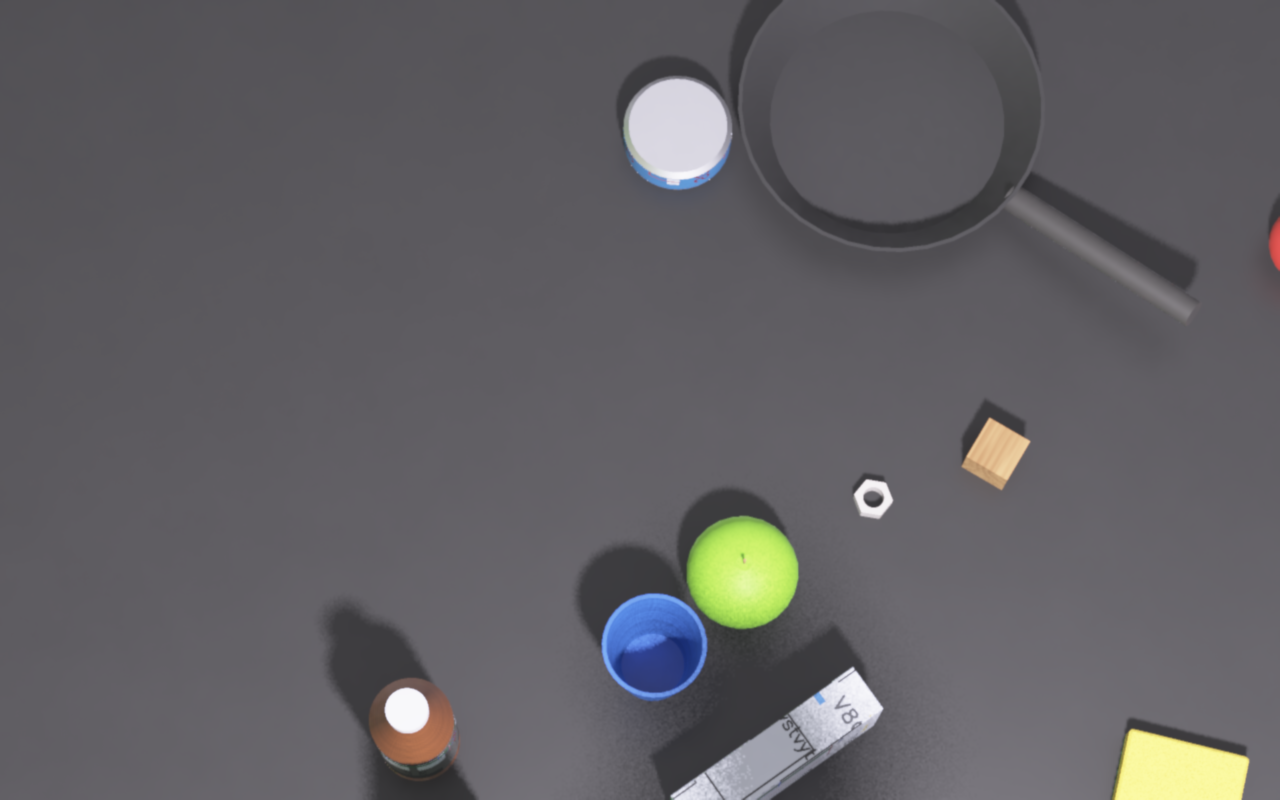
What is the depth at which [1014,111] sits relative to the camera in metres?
2.552

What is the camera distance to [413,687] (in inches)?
91.40

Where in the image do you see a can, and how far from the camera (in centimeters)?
[677, 132], 252.5 centimeters

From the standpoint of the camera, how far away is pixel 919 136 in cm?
255.9

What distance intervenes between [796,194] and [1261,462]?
1.368 feet

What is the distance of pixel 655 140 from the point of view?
2.523 metres

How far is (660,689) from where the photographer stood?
2452 millimetres

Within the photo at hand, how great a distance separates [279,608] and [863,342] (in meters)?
0.497

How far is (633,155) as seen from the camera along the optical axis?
2.524 m

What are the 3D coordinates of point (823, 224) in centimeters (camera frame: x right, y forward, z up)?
(14.3, 251.5, 13.7)

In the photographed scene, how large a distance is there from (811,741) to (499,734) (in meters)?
0.249

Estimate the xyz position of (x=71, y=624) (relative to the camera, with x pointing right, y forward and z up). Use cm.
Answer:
(-43.3, 246.4, -17.1)

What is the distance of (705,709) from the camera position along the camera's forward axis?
245.3 centimetres

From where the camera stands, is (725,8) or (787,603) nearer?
(787,603)

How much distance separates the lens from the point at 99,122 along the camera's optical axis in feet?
8.397

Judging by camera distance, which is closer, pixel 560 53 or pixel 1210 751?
pixel 1210 751

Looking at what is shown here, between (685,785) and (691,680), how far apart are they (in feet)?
0.251

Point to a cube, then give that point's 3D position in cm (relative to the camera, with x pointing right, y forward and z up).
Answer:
(995,453), at (27.1, 246.6, -4.1)
